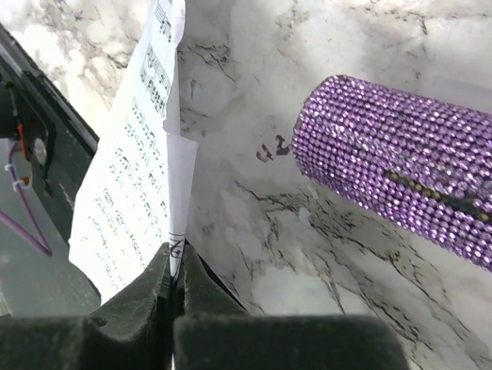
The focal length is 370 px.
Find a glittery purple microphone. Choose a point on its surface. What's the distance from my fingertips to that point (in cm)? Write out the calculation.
Where the fingertips would meet: pixel (180, 252), depth ≈ 14.9 cm
Glittery purple microphone: pixel (409, 156), depth ≈ 9.9 cm
Forward = object depth - fingertip depth = 9.9 - 14.9 = -5.0 cm
Right of the fingertips ≈ 6.4 cm
Down from the fingertips ≈ -3.2 cm
Total distance = √(forward² + right² + down²) = √((-5.0)² + 6.4² + (-3.2)²) = 8.7 cm
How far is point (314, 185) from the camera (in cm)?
16.4
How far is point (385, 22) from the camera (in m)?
0.13
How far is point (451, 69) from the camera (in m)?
0.12
